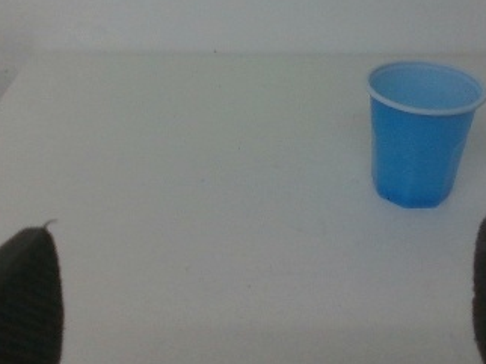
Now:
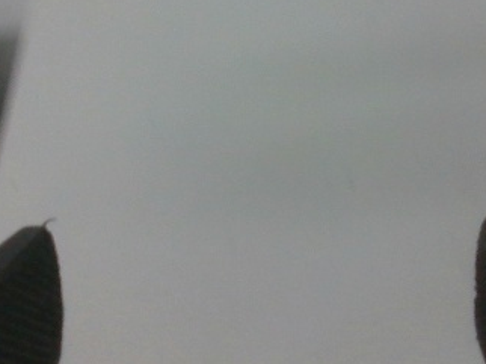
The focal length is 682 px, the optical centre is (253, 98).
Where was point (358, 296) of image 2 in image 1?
[318, 314]
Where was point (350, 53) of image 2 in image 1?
[330, 115]
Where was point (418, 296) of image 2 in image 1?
[384, 320]
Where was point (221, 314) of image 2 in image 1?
[163, 317]
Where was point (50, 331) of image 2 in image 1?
on the gripper
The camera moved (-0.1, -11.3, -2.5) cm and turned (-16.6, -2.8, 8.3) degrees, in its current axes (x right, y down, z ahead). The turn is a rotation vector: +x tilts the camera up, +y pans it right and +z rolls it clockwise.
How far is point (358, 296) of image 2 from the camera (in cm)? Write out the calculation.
In image 1: (318, 314)
Lens distortion: small
With the camera's turn undone = (318, 314) rotated by (16.6, 2.8, -8.3) degrees = (364, 98)
Disparity in y = 98 − 296 = -198 px
Pixels from centre = 98 − 98 = 0 px
Depth = (focal length × move down − pixels from centre × move ahead) / disparity = (682 × (-11.3) − 0 × (-2.5)) / (-198) = (-7706.6 − 0) / (-198) = -7706.6 / (-198) = 38.9 cm
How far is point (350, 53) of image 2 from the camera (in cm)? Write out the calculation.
In image 1: (330, 115)
Lens distortion: small
With the camera's turn undone = (330, 115) rotated by (16.6, 2.8, -8.3) degrees = (355, -101)
Disparity in y = -101 − 53 = -154 px
Pixels from centre = -101 − 98 = -199 px
Depth = (focal length × move down − pixels from centre × move ahead) / disparity = (682 × (-11.3) − (-199) × (-2.5)) / (-154) = (-7706.6 − 497.5) / (-154) = -8204.1 / (-154) = 53.3 cm
